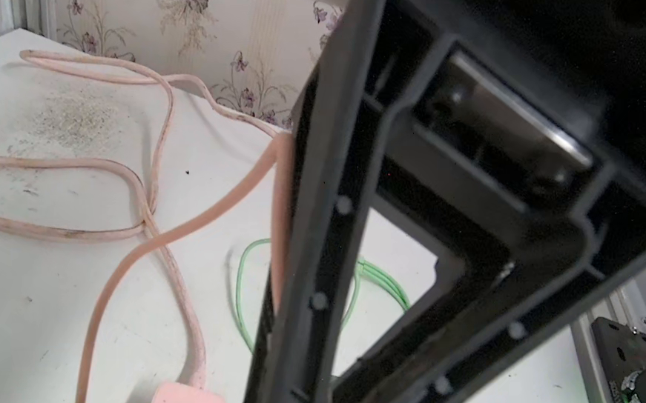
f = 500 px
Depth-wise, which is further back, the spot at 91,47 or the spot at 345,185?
the spot at 91,47

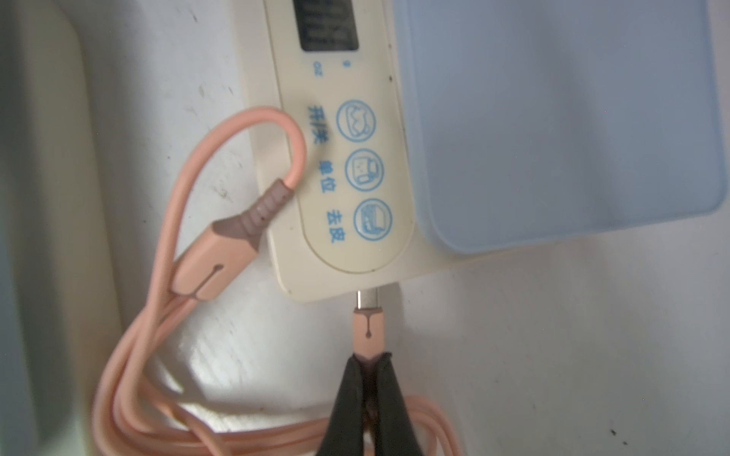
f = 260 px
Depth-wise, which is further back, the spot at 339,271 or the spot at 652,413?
the spot at 652,413

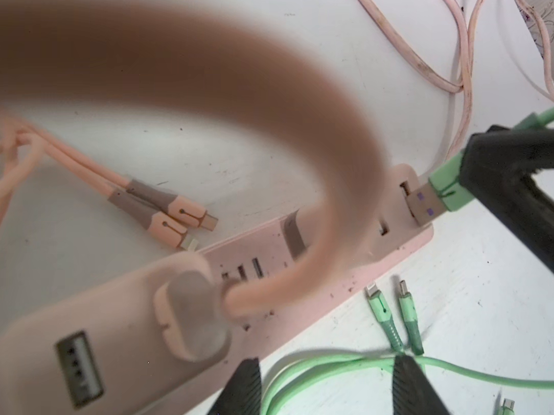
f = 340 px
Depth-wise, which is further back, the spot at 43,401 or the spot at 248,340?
the spot at 248,340

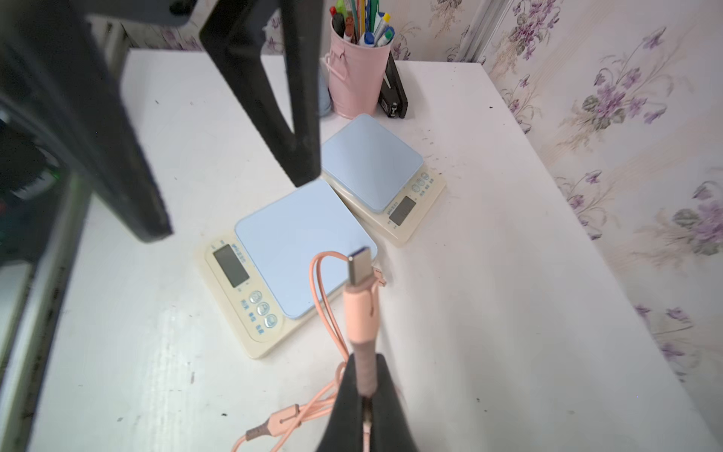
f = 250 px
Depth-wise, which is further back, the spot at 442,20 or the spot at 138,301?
the spot at 442,20

